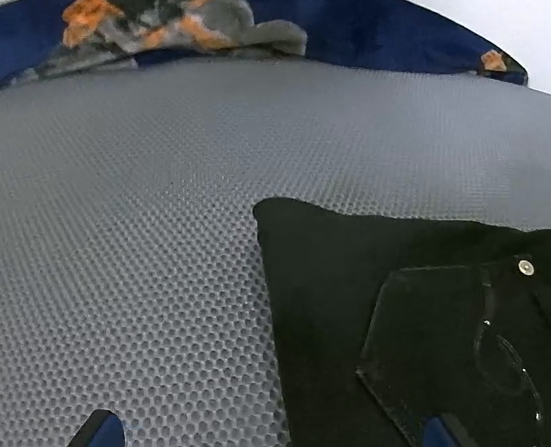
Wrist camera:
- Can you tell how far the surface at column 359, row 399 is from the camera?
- about 5.9 inches
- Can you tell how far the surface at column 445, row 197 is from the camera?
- about 12.7 inches
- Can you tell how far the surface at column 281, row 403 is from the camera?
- about 7.2 inches
